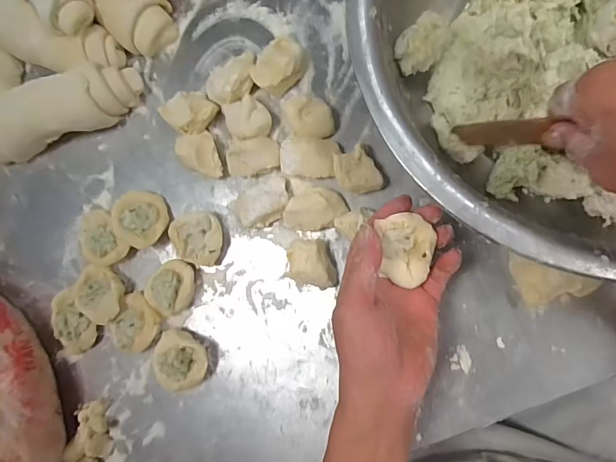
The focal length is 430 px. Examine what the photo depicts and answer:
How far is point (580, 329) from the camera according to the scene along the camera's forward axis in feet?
1.159

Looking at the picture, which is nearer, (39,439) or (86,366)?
(39,439)

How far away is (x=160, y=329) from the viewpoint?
426mm

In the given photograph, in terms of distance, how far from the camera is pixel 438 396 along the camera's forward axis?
0.372 metres

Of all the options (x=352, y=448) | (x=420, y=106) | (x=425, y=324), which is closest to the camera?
(x=352, y=448)

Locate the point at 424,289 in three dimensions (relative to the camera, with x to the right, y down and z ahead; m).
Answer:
(0.094, 0.048, 0.340)

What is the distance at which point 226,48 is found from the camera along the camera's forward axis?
1.447 ft

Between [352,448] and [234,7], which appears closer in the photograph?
[352,448]

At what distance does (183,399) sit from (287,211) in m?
0.220

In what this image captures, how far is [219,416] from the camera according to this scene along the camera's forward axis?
16.33 inches

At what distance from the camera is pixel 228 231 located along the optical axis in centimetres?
43.1

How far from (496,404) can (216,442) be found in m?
0.267

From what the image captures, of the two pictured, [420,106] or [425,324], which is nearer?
[425,324]

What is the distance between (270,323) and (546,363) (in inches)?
9.83

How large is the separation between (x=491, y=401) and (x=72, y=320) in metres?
0.409

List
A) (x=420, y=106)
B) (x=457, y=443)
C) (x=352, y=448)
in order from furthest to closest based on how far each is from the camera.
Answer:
(x=457, y=443)
(x=420, y=106)
(x=352, y=448)

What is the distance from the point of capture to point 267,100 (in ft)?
1.416

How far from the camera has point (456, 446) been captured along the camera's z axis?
502 mm

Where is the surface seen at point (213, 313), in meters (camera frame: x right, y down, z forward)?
(-0.096, 0.084, 0.431)

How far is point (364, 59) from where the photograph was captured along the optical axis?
1.015 ft

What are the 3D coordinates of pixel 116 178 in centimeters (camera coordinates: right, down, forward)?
(-20.3, -5.5, 46.1)

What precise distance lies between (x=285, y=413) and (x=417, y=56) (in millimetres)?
338

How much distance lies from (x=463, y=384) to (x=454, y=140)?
21.2cm
